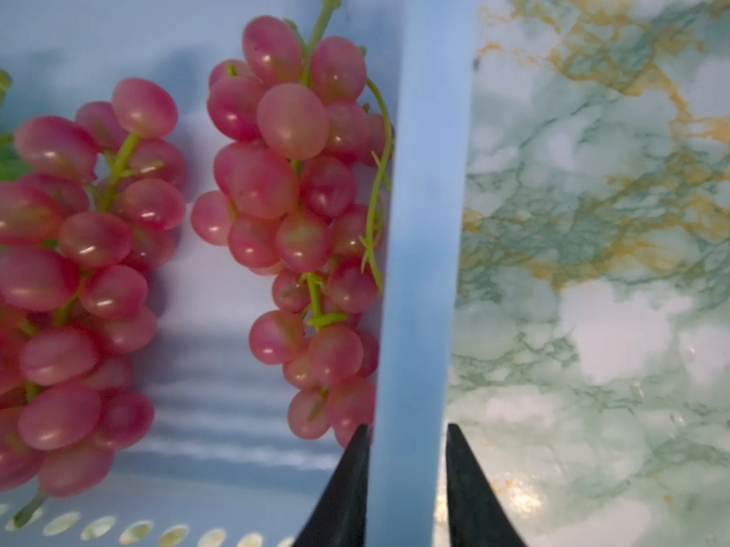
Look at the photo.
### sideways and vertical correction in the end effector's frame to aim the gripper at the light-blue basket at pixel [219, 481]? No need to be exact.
Left: 8 centimeters; down: 5 centimeters.

